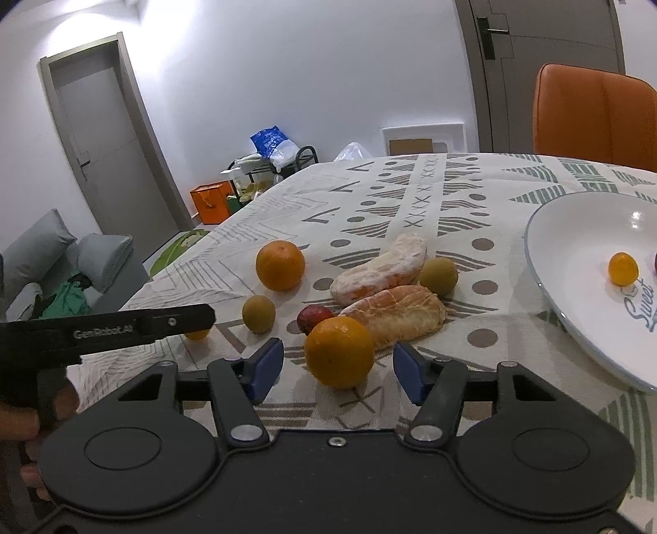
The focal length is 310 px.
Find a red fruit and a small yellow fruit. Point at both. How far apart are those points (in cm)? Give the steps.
Red fruit: at (304, 318), depth: about 19.4 cm
Small yellow fruit: at (258, 310), depth: about 21.4 cm
Difference across the image: about 3.5 cm
Depth difference = 21.4 - 19.4 = 2.0 cm
Distance = sqrt(difference across the image^2 + depth difference^2) = sqrt(3.5^2 + 2.0^2) = 4.0 cm
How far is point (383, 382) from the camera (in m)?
0.16
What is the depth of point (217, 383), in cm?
7.6
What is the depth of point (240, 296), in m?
0.26
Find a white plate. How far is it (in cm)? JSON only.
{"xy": [573, 234], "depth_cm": 18.5}
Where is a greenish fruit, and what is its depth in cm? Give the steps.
Pixel: (439, 275)
Edge pixels: (423, 265), (456, 285)
Span in the image = sqrt((456 - 423)^2 + (285 - 265)^2) = 39 px
True span: about 2.6 cm
Depth = focal length * true span / span in the image = 310 * 2.6 / 39 = 20.7 cm
